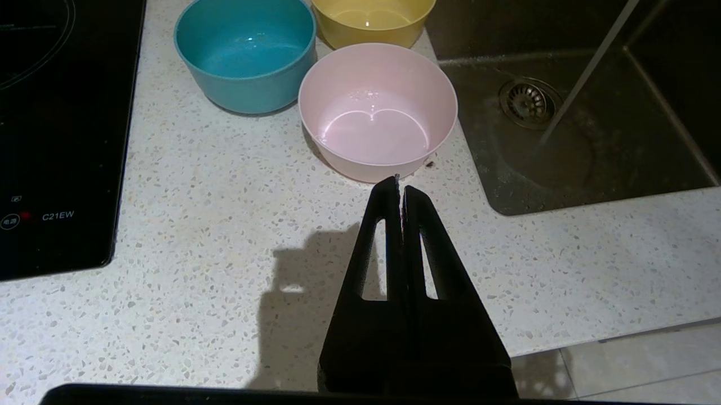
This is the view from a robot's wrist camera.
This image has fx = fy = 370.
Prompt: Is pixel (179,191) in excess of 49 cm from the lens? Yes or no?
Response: No

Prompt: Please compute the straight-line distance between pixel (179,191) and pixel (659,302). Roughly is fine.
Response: 37 cm

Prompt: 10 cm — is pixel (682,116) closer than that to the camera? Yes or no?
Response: No

